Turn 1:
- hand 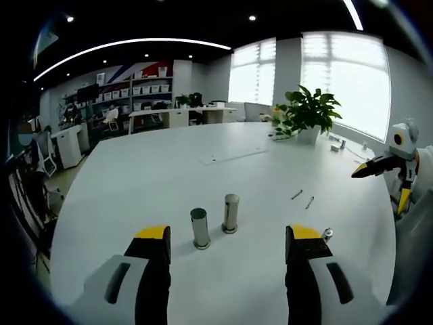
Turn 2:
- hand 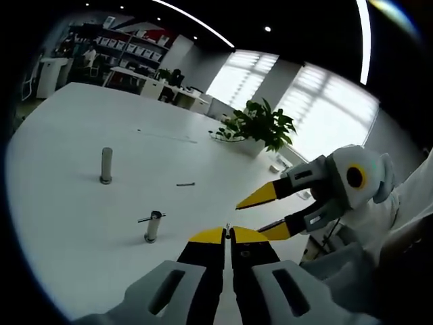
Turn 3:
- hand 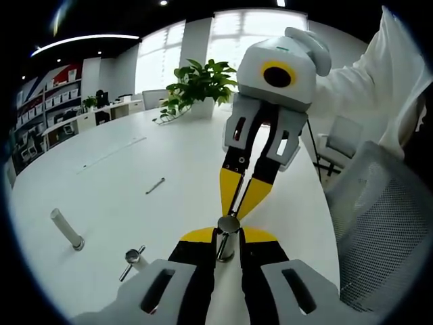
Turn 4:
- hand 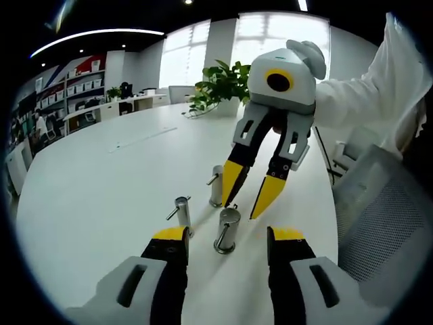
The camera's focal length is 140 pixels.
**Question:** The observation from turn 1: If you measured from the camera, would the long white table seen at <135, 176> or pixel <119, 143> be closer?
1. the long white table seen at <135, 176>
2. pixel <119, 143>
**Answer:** 1

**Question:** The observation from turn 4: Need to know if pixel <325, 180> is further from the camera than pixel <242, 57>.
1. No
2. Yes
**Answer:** 1

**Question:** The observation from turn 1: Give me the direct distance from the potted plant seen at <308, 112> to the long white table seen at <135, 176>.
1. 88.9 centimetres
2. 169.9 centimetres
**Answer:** 1

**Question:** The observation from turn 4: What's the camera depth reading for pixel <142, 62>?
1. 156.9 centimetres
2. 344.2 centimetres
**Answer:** 2

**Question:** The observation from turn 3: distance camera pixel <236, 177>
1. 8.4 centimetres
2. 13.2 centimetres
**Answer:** 2

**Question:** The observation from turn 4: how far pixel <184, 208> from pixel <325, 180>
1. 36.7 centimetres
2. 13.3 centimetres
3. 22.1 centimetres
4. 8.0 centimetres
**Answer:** 1

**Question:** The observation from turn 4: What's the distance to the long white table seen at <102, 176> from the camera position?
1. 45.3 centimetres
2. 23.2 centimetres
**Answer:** 2

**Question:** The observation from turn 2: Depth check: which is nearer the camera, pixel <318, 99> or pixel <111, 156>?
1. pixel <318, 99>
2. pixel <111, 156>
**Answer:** 2

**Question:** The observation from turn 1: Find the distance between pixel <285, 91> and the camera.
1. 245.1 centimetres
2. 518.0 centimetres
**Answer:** 1

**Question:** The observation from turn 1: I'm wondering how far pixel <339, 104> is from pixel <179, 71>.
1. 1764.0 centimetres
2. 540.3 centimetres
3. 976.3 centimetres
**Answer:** 2

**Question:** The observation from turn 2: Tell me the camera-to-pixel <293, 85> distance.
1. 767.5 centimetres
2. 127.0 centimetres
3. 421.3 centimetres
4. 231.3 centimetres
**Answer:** 4

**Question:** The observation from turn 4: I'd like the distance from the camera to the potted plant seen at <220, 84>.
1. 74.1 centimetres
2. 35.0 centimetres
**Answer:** 1

